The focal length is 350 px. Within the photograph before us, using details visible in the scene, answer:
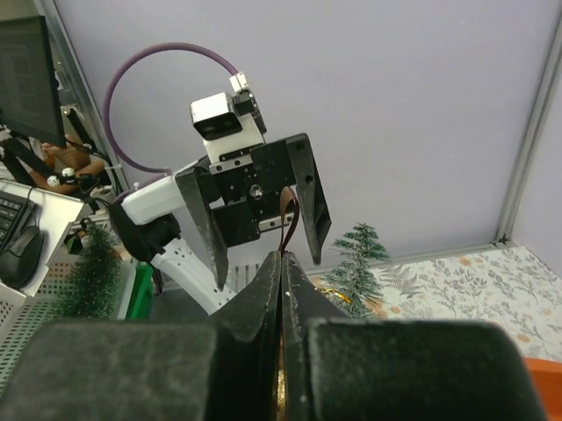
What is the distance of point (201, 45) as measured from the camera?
699 mm

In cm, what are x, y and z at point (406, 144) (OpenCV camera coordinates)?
(30.3, -17.4, 85.4)

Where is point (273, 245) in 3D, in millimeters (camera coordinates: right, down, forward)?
(-31, 89, 989)

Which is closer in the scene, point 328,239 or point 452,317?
point 452,317

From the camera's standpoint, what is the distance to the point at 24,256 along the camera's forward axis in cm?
55.9

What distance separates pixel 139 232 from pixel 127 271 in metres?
0.207

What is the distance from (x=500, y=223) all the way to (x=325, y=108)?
64.9cm

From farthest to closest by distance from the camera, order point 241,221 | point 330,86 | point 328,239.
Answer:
1. point 328,239
2. point 330,86
3. point 241,221

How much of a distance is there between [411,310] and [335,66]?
1.936 ft

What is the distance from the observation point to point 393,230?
99.4 centimetres

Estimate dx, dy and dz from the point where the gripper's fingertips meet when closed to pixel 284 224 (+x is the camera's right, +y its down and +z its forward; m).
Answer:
(0.001, -0.009, 0.227)

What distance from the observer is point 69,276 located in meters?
0.710

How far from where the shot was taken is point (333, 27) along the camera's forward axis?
2.298 feet

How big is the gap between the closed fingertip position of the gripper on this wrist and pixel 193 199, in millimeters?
214

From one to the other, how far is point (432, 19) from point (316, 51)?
0.813ft

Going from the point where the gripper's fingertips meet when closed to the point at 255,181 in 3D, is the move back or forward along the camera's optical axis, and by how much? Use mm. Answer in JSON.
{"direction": "forward", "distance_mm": 217}

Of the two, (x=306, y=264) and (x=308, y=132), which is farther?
(x=306, y=264)

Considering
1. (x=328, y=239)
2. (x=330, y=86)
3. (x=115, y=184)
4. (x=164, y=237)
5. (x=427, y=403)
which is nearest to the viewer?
(x=427, y=403)

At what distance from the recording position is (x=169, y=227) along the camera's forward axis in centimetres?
64.7

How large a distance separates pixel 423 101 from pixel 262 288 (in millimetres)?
827

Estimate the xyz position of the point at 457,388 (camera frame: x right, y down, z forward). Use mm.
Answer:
(15, 15, 29)

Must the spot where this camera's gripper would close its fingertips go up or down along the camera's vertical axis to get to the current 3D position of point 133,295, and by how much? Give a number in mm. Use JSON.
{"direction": "down", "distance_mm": 155}

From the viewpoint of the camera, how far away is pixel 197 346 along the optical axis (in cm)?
3.3

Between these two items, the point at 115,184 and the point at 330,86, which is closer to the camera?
the point at 330,86

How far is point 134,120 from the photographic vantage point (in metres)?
0.766

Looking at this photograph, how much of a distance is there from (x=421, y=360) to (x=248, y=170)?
0.340m

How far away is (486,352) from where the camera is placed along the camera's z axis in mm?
31
